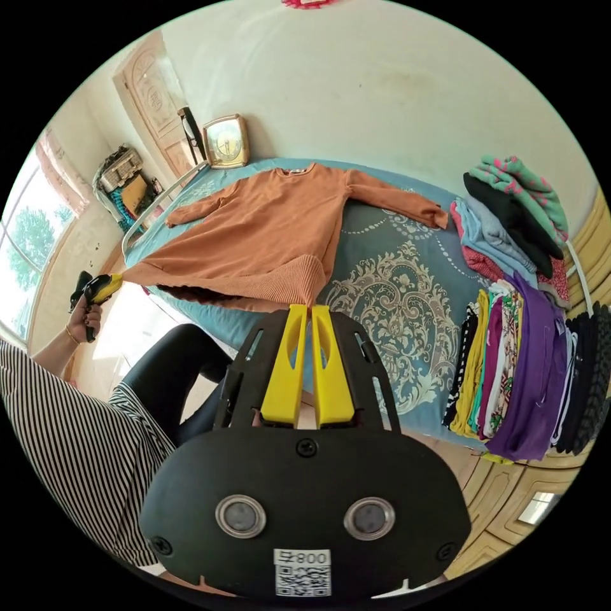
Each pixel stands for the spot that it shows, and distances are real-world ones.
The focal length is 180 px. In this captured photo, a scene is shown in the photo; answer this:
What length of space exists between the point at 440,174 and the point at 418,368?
3.552ft

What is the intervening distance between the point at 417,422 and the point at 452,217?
89.5cm

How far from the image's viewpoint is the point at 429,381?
40.3cm

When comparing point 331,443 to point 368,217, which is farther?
point 368,217

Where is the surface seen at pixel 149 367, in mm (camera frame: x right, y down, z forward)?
(-467, 174, 395)

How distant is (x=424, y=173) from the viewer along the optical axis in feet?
2.365

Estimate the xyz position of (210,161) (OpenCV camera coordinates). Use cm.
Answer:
(-81.4, -127.6, 109.7)

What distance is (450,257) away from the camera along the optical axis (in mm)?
555

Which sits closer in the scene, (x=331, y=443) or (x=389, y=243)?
(x=331, y=443)

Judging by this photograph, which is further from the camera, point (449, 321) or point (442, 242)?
point (442, 242)

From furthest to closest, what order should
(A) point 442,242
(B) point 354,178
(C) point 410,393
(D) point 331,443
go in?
(B) point 354,178
(A) point 442,242
(C) point 410,393
(D) point 331,443

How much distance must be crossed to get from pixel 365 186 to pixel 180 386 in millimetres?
1121

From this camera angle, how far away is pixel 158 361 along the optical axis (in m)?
0.430

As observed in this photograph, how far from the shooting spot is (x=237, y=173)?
103.4cm

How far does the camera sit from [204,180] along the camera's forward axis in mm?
1100

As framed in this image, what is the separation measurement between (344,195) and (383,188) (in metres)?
0.231

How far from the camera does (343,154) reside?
858mm

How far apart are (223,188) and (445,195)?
1410 millimetres

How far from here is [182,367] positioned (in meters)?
0.497

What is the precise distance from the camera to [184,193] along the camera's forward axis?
107.7cm

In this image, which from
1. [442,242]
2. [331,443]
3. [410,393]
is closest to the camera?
[331,443]

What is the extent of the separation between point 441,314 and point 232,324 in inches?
26.90

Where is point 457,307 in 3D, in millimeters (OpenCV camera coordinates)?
(522, -6, 475)
